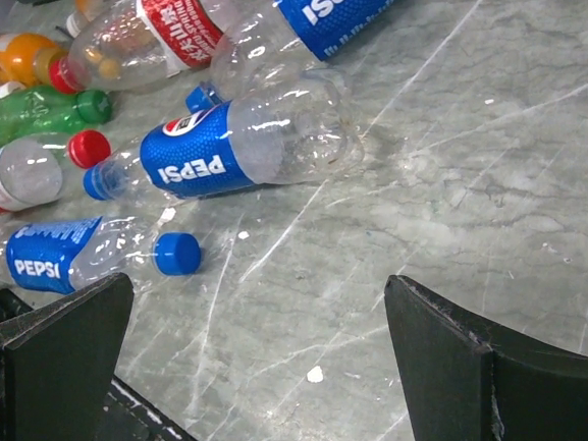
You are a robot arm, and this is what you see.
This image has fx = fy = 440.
**Question:** If a sheet were pulled sideways across the picture so it covered the blue cap at (x=178, y=250) before the blue-labelled bottle at (x=274, y=138), which side would it come from, left or right?
**Answer:** Left

**Question:** Panning a tight window horizontally from the green bottle at (x=37, y=110) toward the blue-labelled bottle at (x=274, y=138): is that a pan to the left or right?
**Answer:** Right

**Question:** Moving straight at a fixed speed, which of the blue-labelled bottle at (x=274, y=138) or the green bottle at (x=37, y=110) would take the camera fewer seconds to touch?
**Answer:** The blue-labelled bottle

**Question:** Should an alarm that triggers when the blue cap at (x=178, y=250) is right of the gripper in the camera view stay silent?
**Answer:** Yes

